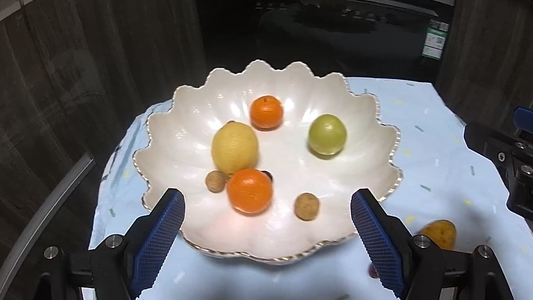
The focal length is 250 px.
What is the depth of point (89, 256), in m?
0.062
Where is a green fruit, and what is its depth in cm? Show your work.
Position in the image: (326, 133)
Edge pixels: (323, 158), (331, 114)
Apparent size = sqrt((331 - 323)^2 + (158 - 114)^2) = 45 px
Real size: about 5.2 cm
Distance from the camera = focal length * real size / apparent size = 250 * 5.2 / 45 = 28.9 cm
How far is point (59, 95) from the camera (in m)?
0.310
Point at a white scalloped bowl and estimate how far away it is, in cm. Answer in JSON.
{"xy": [366, 117], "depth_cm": 28.6}
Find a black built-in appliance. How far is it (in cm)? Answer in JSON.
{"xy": [322, 25], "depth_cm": 48.3}
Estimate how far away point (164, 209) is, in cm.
9.0
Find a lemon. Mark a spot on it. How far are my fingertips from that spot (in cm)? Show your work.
Where the fingertips would meet: at (266, 189), depth: about 13.1 cm
Lemon: at (234, 147), depth: about 25.3 cm
Ahead = object depth - fingertip depth = 25.3 - 13.1 = 12.2 cm
Right of the fingertips: about -3.4 cm
Down from the fingertips: about -1.2 cm
Total distance = sqrt(ahead^2 + right^2 + down^2) = sqrt(12.2^2 + (-3.4)^2 + (-1.2)^2) = 12.7 cm
